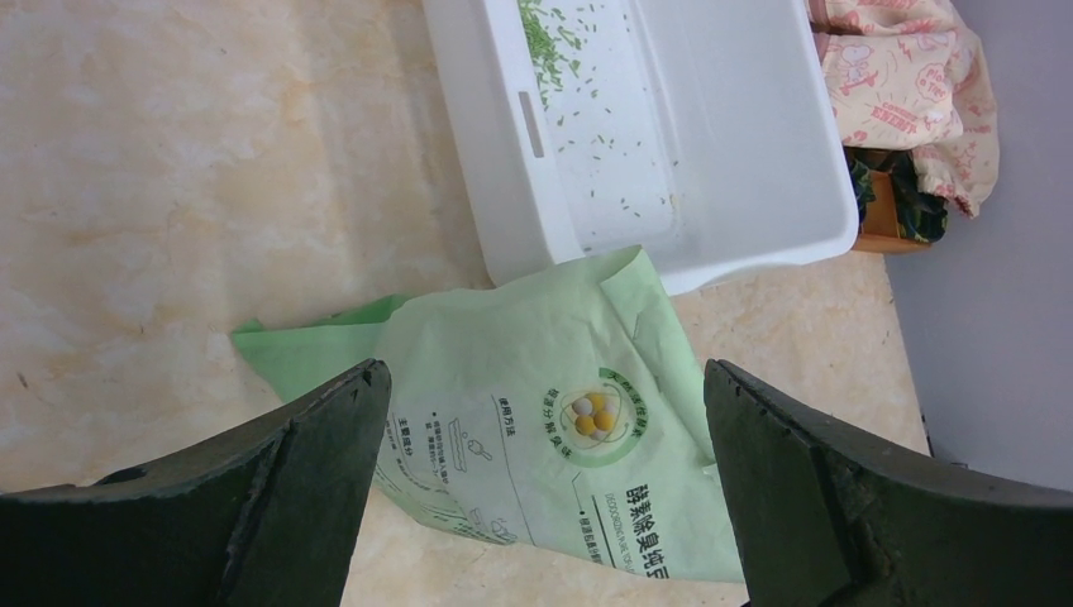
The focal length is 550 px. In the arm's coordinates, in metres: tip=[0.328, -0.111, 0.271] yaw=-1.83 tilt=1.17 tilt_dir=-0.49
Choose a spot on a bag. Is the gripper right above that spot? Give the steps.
Bag: at (556, 417)
Going straight down, the gripper lands at: (425, 400)
Error right in the image ~ 0.048 m
Error up in the image ~ -0.008 m
Image right, in the arm's axes = (cos(yaw), sin(yaw)) = (cos(-1.83), sin(-1.83)) = (-0.256, -0.967)
Image up, in the arm's axes = (-sin(yaw), cos(yaw)) = (0.967, -0.256)
Move = error right * image right + error up * image up = 0.048 * (-0.256, -0.967) + (-0.008) * (0.967, -0.256) = (-0.020, -0.044) m
New position = tip + move = (0.328, -0.111) + (-0.020, -0.044) = (0.308, -0.155) m
Distance to move = sqrt((-0.020)**2 + (-0.044)**2) = 0.048 m
Lined up (within 0.02 m)? 0.048 >= 0.02, so no
